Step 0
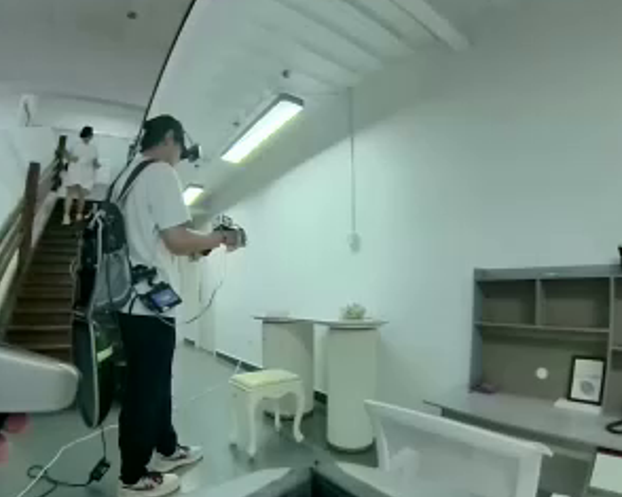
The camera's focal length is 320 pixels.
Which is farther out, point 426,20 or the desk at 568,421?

point 426,20

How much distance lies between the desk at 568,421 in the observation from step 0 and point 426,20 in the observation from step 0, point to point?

~6.9 feet

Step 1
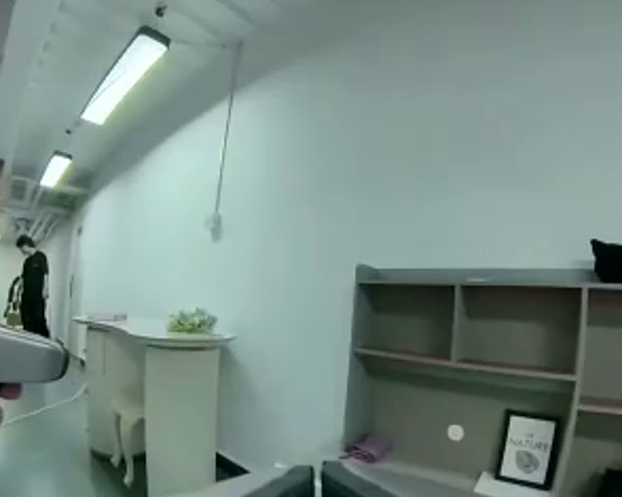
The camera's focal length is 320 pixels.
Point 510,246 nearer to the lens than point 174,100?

yep

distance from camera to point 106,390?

~4.5 feet

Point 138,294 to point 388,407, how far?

~7.0 feet

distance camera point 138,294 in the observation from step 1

~7.6 feet

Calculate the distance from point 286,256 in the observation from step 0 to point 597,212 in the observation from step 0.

~8.3 feet

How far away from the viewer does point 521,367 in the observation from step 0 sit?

~4.3 feet

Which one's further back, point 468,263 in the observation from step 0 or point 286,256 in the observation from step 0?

point 286,256 in the observation from step 0

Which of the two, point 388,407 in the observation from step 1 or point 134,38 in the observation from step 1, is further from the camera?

point 134,38 in the observation from step 1

